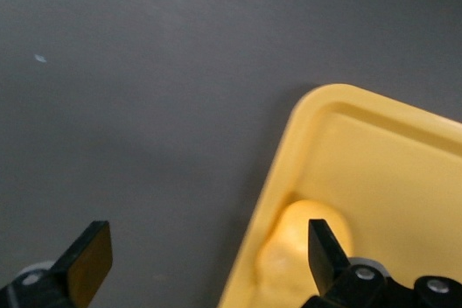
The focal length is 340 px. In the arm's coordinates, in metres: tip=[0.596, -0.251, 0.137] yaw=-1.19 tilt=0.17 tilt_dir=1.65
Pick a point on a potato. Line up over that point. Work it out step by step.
Potato: at (299, 248)
Where the gripper would land: (246, 175)
Gap right in the picture ≈ 0.045 m
Gap up in the picture ≈ -0.046 m
Picture right, in the arm's axes = (cos(yaw), sin(yaw)) = (cos(-1.19), sin(-1.19)) = (0.372, -0.928)
Picture up, in the arm's axes = (-sin(yaw), cos(yaw)) = (0.928, 0.372)
Move = gap right * picture right + gap up * picture up = 0.045 * (0.372, -0.928) + (-0.046) * (0.928, 0.372) = (-0.026, -0.059) m
Target = tip + move = (0.596, -0.251) + (-0.026, -0.059) = (0.570, -0.310) m
Distance to move = sqrt((-0.026)^2 + (-0.059)^2) = 0.064 m
Lined up already (within 0.02 m)? 0.064 >= 0.02, so no
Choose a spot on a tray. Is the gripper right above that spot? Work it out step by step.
Tray: at (422, 189)
Where the gripper would land: (246, 175)
Gap right in the picture ≈ 0.148 m
Gap up in the picture ≈ -0.010 m
Picture right, in the arm's axes = (cos(yaw), sin(yaw)) = (cos(-1.19), sin(-1.19)) = (0.372, -0.928)
Picture up, in the arm's axes = (-sin(yaw), cos(yaw)) = (0.928, 0.372)
Move = gap right * picture right + gap up * picture up = 0.148 * (0.372, -0.928) + (-0.010) * (0.928, 0.372) = (0.046, -0.141) m
Target = tip + move = (0.596, -0.251) + (0.046, -0.141) = (0.642, -0.392) m
Distance to move = sqrt(0.046^2 + (-0.141)^2) = 0.148 m
Lined up (within 0.02 m)? 0.148 >= 0.02, so no
